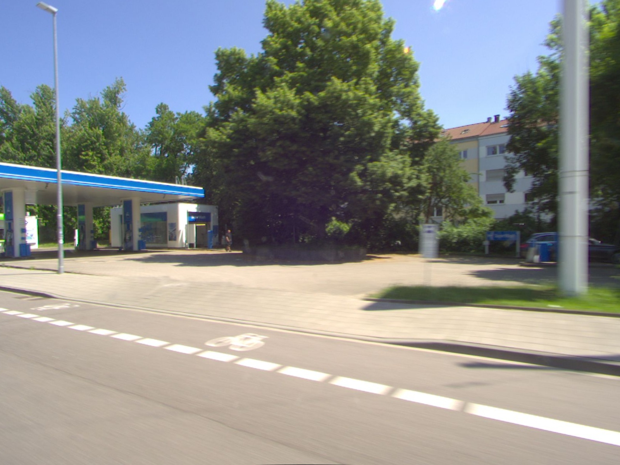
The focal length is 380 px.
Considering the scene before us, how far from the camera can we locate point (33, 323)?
23.1 ft

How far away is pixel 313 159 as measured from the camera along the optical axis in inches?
828

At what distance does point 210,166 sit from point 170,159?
9920mm

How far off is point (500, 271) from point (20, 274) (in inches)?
756

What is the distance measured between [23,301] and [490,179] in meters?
46.3

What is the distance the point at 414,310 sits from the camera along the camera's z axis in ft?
24.4

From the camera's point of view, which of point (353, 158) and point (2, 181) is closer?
point (353, 158)

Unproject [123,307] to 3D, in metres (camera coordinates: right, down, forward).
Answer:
(-4.49, 1.72, 9.03)

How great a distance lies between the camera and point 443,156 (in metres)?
31.1

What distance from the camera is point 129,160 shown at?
60456mm

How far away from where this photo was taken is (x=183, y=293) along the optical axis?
10.1m

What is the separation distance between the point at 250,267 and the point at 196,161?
116 ft

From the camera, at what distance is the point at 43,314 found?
794cm

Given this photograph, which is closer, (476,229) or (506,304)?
(506,304)

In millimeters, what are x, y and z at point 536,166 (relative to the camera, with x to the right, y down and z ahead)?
(14893, -4212, 25450)

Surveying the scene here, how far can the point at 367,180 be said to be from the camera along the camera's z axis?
2037 cm

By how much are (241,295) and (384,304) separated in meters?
3.60

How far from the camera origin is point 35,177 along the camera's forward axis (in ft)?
75.4

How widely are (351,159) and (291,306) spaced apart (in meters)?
13.3

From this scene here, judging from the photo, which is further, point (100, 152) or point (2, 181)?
point (100, 152)

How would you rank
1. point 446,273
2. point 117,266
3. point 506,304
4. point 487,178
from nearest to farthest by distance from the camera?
point 506,304 → point 446,273 → point 117,266 → point 487,178

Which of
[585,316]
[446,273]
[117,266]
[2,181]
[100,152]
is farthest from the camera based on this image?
[100,152]

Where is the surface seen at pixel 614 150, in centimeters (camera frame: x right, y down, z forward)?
(1154, -297, 1473)
